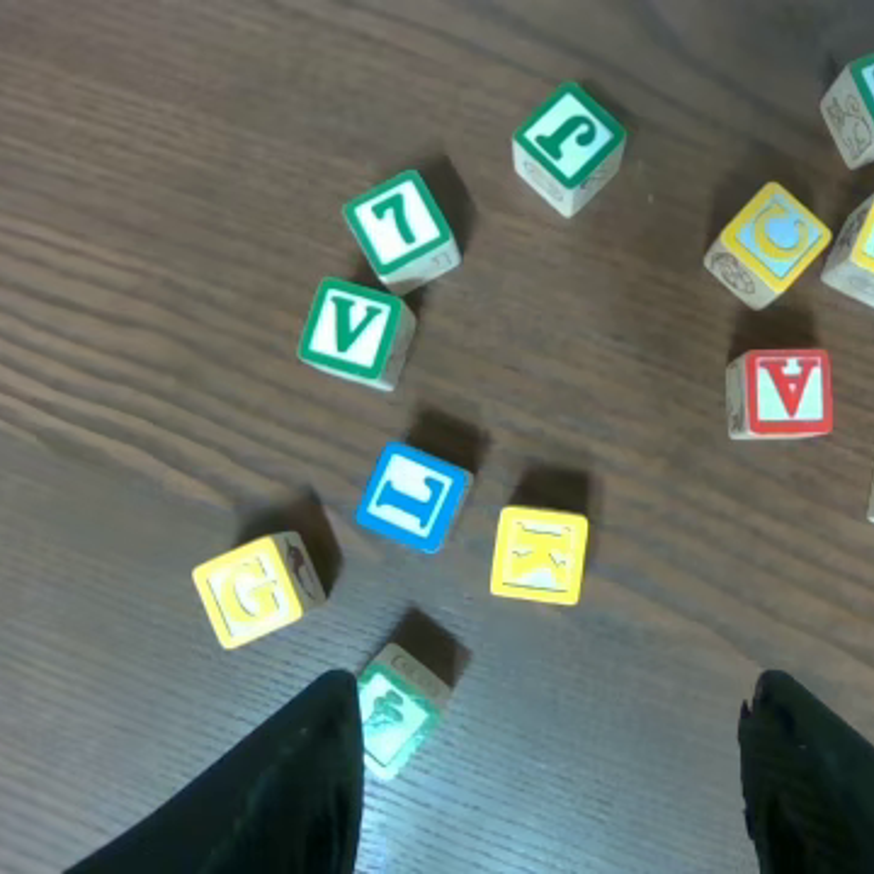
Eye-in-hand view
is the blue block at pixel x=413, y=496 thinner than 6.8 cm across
Yes

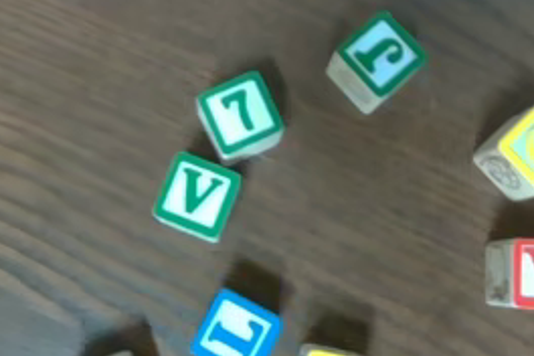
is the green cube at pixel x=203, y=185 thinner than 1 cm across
No

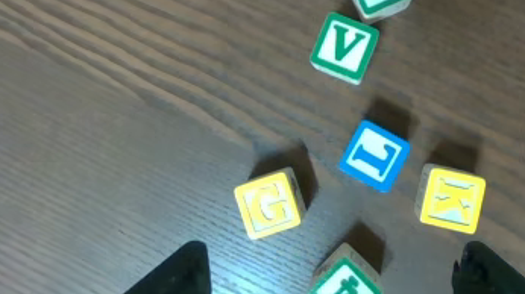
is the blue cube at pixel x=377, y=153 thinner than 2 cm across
No

